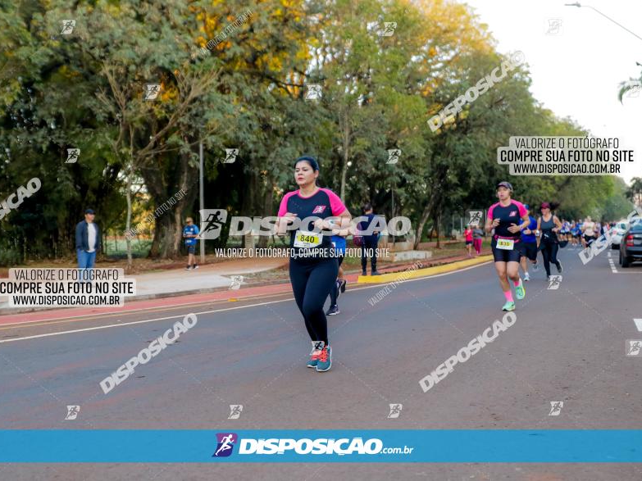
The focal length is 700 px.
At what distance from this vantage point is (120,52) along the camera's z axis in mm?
19744

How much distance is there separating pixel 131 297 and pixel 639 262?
19383 millimetres

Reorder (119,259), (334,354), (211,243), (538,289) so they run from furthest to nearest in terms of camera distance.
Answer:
(211,243), (119,259), (538,289), (334,354)

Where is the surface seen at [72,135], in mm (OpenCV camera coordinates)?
(-8488, -3586, 23866)

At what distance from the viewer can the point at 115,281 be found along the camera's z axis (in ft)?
52.4

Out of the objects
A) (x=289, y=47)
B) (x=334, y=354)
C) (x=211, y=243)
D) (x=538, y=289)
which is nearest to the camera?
(x=334, y=354)

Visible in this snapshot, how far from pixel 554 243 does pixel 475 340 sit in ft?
32.1

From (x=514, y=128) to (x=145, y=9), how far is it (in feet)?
64.5

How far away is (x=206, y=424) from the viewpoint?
4.92 metres

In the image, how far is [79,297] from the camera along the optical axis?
14.2 meters

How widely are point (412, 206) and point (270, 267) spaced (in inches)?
994

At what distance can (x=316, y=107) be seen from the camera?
25.7m

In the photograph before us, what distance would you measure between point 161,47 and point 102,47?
1.81 m

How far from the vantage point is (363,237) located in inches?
693

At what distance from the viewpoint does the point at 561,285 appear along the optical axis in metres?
15.6

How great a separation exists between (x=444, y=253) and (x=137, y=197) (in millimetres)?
15088

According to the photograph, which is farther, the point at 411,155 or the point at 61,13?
the point at 411,155

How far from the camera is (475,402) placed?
215 inches

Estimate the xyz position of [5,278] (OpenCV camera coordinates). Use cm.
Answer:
(-939, 112, 2076)

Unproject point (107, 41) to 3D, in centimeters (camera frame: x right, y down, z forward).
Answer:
(-611, -571, 2002)

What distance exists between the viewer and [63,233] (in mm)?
28762

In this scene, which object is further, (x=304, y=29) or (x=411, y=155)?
(x=411, y=155)

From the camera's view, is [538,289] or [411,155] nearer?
[538,289]
